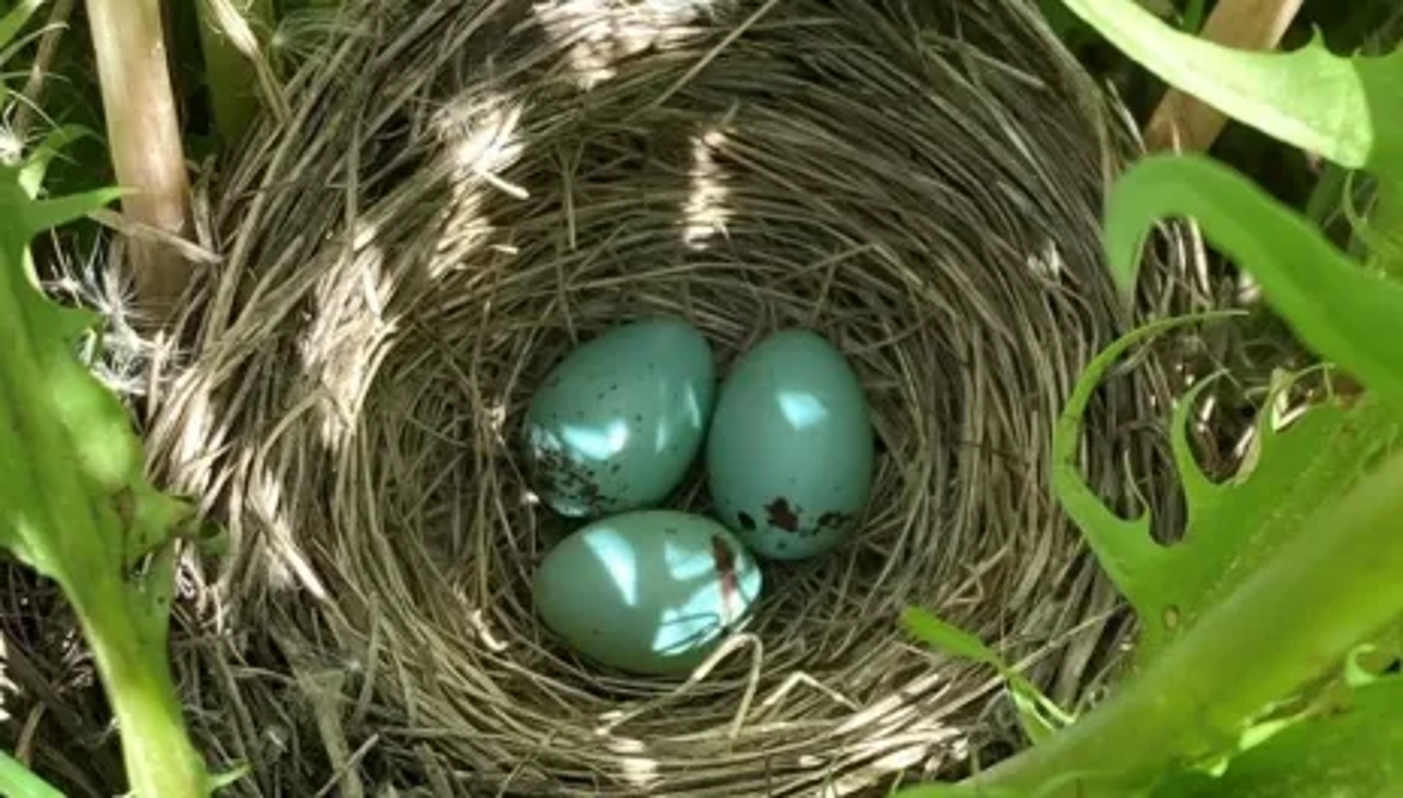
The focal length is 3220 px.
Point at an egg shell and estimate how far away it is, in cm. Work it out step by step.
Pixel: (790, 448)
Opposite edges: (790, 557), (793, 330)
Size in pixels = sqrt((793 - 790)**2 + (557 - 330)**2) = 227 px
Real size ~ 2.7 cm
Depth = focal length * real size / size in pixels = 3220 * 2.7 / 227 = 38.3 cm
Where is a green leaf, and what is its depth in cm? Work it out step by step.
Pixel: (978, 651)
Opposite edges: (908, 609), (1062, 726)
Size in pixels = sqrt((1062 - 908)**2 + (726 - 609)**2) = 193 px
Real size ~ 1.7 cm
Depth = focal length * real size / size in pixels = 3220 * 1.7 / 193 = 28.4 cm
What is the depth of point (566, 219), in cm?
39.0
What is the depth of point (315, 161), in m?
0.361
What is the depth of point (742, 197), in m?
0.394
